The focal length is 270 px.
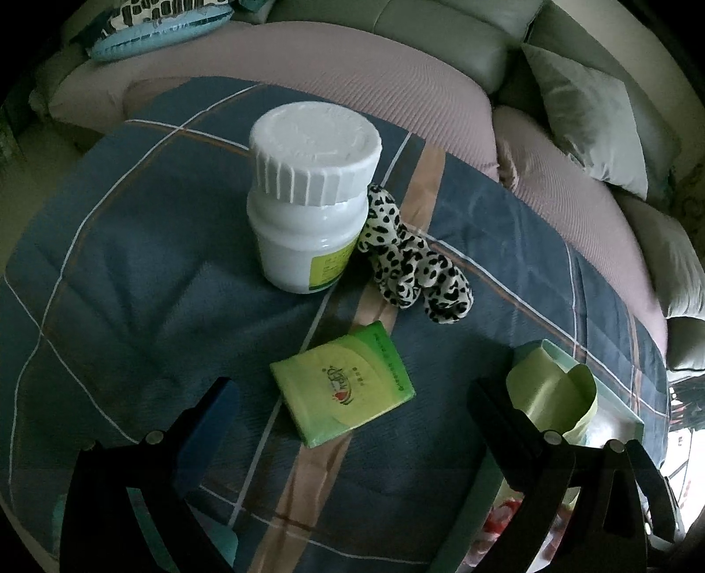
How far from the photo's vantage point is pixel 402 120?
28.0 centimetres

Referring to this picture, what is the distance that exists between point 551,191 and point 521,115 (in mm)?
387

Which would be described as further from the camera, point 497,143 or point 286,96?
point 497,143

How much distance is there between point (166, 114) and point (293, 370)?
0.965ft

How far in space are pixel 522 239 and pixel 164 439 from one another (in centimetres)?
30.3

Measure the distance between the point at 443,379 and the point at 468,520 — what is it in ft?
0.325

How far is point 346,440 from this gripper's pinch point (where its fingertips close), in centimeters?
4.2

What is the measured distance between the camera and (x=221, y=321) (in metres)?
0.143

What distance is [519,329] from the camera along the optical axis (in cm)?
18.7

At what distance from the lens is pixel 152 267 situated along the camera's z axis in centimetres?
13.9

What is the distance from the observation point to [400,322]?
6.56 inches

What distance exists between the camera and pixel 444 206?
209 mm

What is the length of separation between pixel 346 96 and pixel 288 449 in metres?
0.376

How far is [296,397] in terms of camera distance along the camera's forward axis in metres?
0.121

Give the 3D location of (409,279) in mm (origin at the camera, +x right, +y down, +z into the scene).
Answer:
(29, -12, 132)

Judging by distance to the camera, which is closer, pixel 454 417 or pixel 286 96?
pixel 454 417

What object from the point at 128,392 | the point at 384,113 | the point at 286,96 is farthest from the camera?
the point at 384,113

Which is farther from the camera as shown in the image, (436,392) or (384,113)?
(384,113)

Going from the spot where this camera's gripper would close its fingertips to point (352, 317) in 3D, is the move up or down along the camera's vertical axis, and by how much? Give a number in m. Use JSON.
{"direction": "up", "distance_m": 0.026}

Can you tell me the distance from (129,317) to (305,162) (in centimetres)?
14.2

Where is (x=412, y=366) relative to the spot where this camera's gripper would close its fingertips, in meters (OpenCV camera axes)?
(0.038, 0.003, 0.028)

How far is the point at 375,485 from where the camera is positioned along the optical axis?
13.0 centimetres

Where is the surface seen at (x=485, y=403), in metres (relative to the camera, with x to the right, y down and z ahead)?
(0.051, 0.038, 0.089)

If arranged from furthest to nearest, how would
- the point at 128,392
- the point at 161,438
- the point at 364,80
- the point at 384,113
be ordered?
the point at 364,80
the point at 384,113
the point at 128,392
the point at 161,438

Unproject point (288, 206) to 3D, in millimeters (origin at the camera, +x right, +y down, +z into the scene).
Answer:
(-23, -36, 94)

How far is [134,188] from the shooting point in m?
0.149

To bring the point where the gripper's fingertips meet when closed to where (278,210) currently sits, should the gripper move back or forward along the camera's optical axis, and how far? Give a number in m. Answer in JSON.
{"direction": "back", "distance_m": 0.034}
